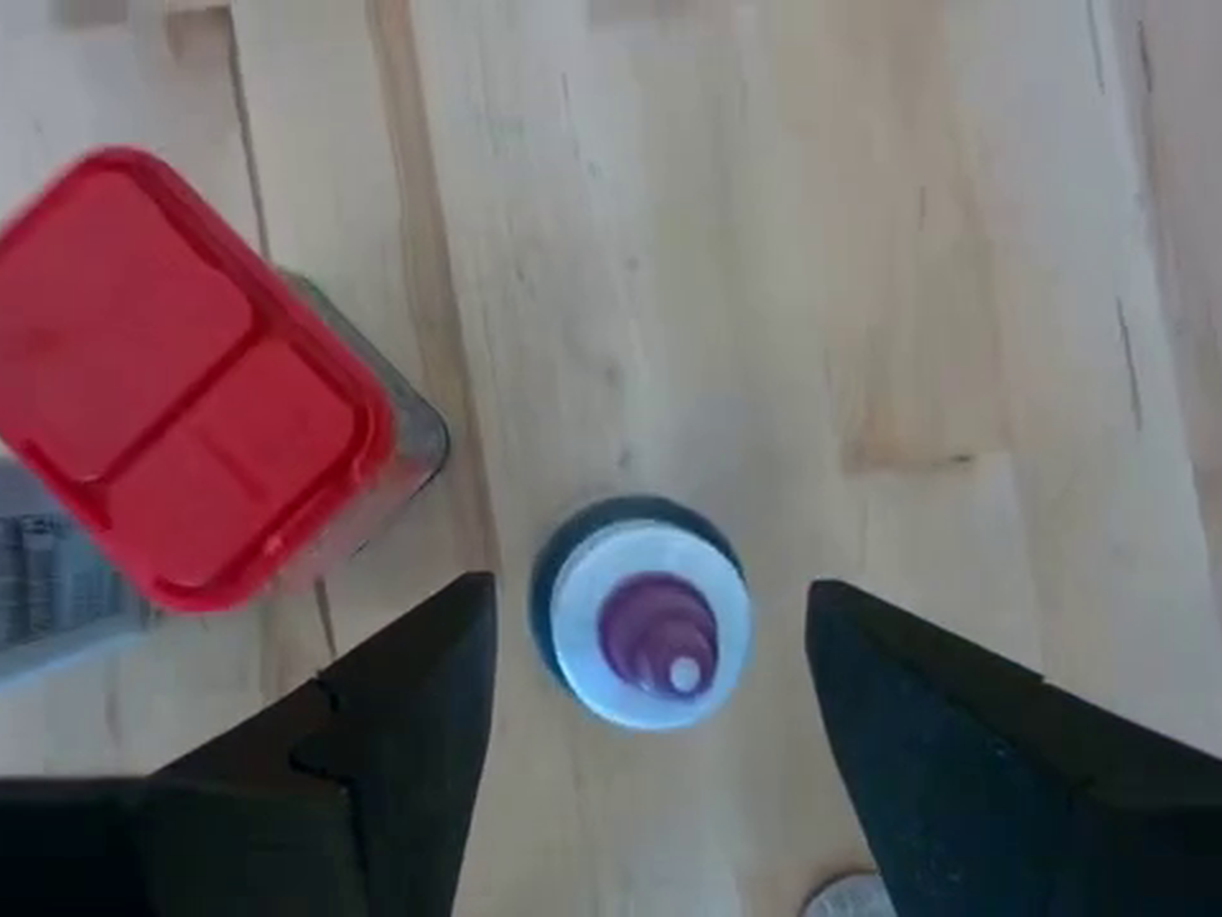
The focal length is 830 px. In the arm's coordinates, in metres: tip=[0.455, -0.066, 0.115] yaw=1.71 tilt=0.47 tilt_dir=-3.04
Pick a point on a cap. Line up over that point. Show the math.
Cap: pixel (128, 345)
Going straight down, the gripper lands at: (656, 610)
Error right in the image ≈ -0.077 m
Error up in the image ≈ 0.038 m
Image right, in the arm's axes = (cos(yaw), sin(yaw)) = (cos(1.71), sin(1.71)) = (-0.139, 0.990)
Image up, in the arm's axes = (-sin(yaw), cos(yaw)) = (-0.990, -0.139)
Move = error right × image right + error up × image up = -0.077 × (-0.139, 0.990) + 0.038 × (-0.990, -0.139) = (-0.027, -0.082) m
New position = tip + move = (0.455, -0.066) + (-0.027, -0.082) = (0.428, -0.148) m
Distance to move = √((-0.027)² + (-0.082)²) = 0.086 m
Lined up already (within 0.02 m)? 0.086 ≥ 0.02, so no
